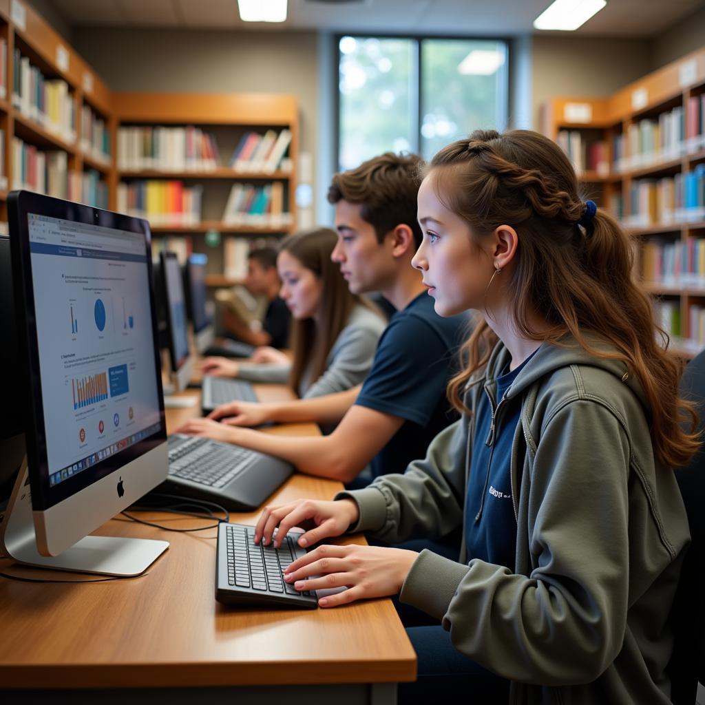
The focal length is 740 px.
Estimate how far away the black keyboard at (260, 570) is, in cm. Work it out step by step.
Edge pixels: (215, 594), (317, 594)
True span ≈ 11.8 cm
Span in the image = 317 - 215 = 102 px
Depth = focal length × true span / span in the image = 740 × 11.8 / 102 = 85.6 cm
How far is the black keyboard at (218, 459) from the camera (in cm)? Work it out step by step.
Edge pixels: (168, 443), (258, 458)
True span ≈ 16.5 cm
Span in the image = √((258 - 168)² + (458 - 443)²) = 91 px
Depth = focal length × true span / span in the image = 740 × 16.5 / 91 = 134.2 cm
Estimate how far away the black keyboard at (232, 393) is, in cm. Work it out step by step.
Edge pixels: (200, 406), (255, 392)
True span ≈ 17.2 cm
Span in the image = √((255 - 200)² + (406 - 392)²) = 57 px
Depth = focal length × true span / span in the image = 740 × 17.2 / 57 = 223.3 cm
